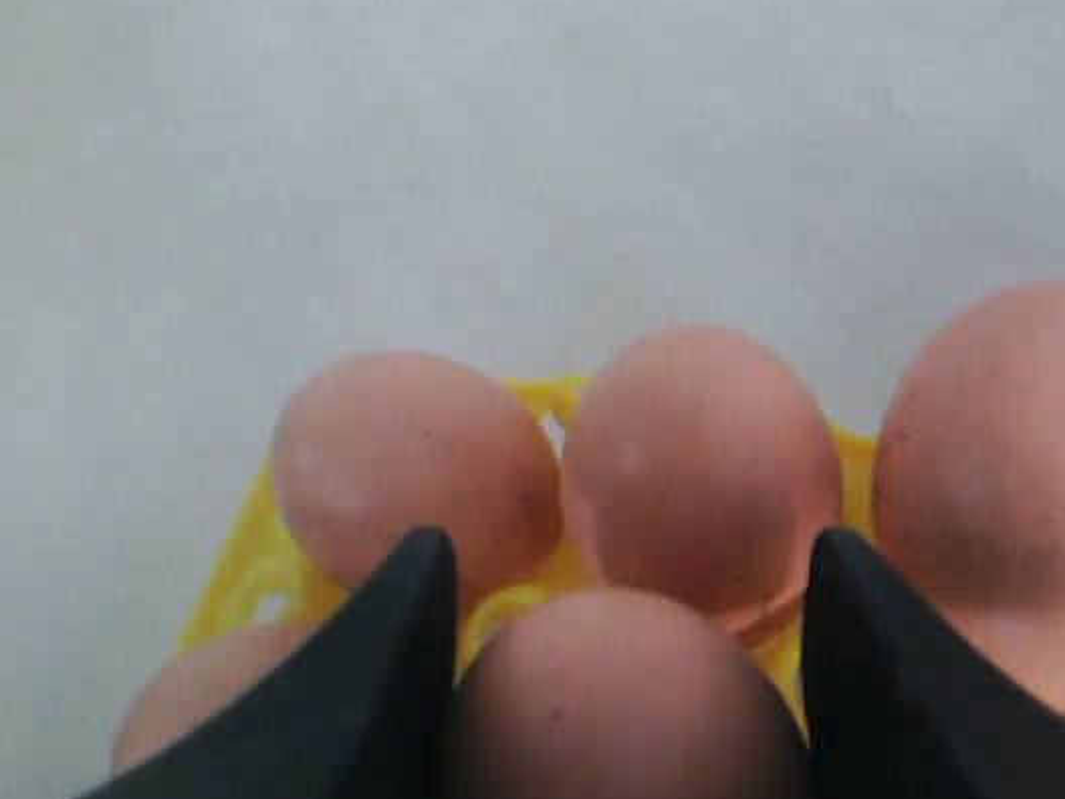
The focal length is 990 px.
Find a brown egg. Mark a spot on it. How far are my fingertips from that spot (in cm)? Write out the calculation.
Where the fingertips would meet: pixel (637, 601), depth ≈ 12.0 cm
Brown egg: pixel (616, 731), depth ≈ 9.3 cm
Forward = object depth - fingertip depth = 9.3 - 12.0 = -2.7 cm
Right of the fingertips ≈ -0.2 cm
Down from the fingertips ≈ 0.5 cm
Total distance = √(forward² + right² + down²) = √((-2.7)² + (-0.2)² + 0.5²) = 2.8 cm
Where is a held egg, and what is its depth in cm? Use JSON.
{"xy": [696, 459], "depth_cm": 13.4}
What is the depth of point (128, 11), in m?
0.423
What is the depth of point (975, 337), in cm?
13.1
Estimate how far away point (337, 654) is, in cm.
8.7
